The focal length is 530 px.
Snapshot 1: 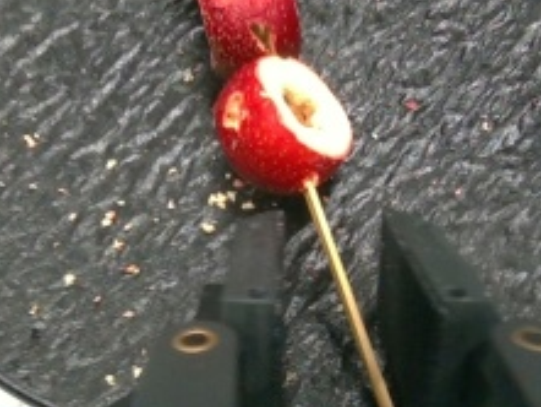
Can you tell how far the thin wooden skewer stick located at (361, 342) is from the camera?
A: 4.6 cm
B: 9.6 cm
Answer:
B: 9.6 cm
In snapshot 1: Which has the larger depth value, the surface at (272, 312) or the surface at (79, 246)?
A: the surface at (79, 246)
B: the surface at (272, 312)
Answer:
A: the surface at (79, 246)
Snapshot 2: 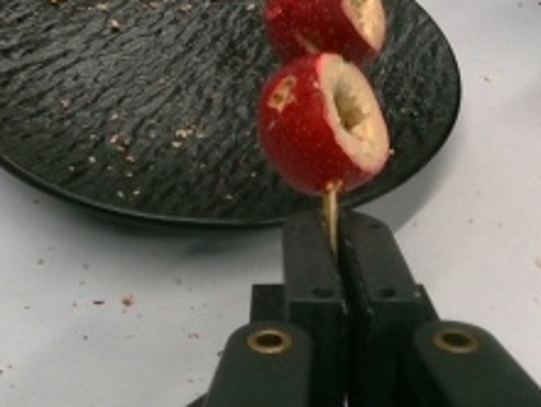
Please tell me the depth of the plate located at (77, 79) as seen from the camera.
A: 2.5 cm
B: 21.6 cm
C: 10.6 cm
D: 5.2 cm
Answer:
B: 21.6 cm
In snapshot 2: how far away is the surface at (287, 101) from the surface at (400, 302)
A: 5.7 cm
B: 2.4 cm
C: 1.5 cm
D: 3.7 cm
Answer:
D: 3.7 cm
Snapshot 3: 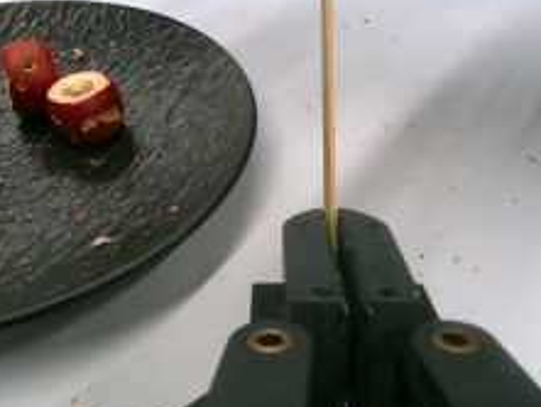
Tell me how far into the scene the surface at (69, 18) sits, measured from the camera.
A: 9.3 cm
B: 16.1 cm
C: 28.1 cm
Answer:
C: 28.1 cm
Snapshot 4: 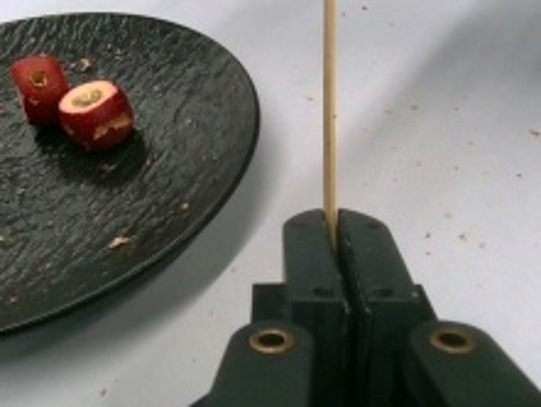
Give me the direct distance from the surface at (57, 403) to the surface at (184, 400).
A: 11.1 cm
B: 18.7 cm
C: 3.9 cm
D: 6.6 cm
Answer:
C: 3.9 cm
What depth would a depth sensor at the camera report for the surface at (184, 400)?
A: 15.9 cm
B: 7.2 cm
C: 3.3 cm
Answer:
A: 15.9 cm
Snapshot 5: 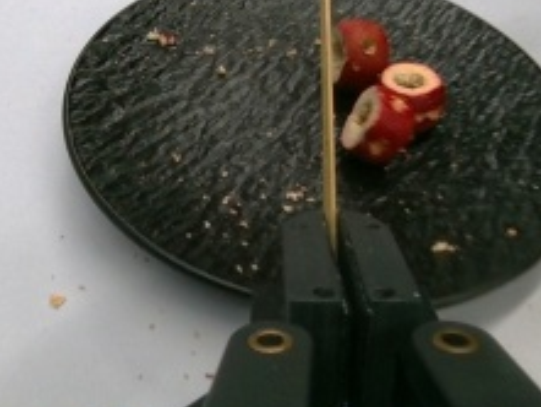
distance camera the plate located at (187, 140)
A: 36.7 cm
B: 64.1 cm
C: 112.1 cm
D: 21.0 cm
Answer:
D: 21.0 cm
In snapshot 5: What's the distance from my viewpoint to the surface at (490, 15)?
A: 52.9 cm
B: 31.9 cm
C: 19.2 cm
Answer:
B: 31.9 cm
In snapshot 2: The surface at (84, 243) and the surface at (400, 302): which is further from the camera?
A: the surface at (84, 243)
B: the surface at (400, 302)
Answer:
A: the surface at (84, 243)
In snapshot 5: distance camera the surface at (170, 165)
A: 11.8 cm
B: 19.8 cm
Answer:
B: 19.8 cm
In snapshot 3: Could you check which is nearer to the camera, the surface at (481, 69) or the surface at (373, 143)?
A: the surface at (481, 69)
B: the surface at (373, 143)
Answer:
B: the surface at (373, 143)
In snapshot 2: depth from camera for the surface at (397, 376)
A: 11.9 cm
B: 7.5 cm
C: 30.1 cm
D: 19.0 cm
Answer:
B: 7.5 cm
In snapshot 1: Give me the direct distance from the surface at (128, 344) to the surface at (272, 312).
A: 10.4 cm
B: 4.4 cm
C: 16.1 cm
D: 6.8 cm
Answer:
B: 4.4 cm
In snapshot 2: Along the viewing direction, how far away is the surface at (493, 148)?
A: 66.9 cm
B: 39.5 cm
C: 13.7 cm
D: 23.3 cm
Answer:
D: 23.3 cm
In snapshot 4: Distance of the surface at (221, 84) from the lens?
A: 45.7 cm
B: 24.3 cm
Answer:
B: 24.3 cm
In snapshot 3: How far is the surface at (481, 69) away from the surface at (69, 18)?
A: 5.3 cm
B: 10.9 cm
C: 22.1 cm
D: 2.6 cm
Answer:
C: 22.1 cm
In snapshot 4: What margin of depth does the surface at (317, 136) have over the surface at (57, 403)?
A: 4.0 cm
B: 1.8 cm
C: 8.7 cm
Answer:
C: 8.7 cm
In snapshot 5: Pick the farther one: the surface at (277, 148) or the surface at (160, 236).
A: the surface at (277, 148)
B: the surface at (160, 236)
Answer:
A: the surface at (277, 148)
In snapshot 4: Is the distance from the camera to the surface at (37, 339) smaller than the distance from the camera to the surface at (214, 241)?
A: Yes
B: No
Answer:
A: Yes
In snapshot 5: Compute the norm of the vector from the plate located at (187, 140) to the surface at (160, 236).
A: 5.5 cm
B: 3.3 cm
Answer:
A: 5.5 cm
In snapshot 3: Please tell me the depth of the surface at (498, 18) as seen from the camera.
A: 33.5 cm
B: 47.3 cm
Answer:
A: 33.5 cm
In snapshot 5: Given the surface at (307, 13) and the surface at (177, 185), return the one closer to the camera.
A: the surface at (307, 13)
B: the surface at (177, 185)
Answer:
B: the surface at (177, 185)
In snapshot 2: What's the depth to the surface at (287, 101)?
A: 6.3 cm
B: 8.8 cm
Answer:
B: 8.8 cm
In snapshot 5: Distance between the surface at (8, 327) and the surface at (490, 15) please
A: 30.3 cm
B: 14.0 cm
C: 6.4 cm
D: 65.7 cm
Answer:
A: 30.3 cm
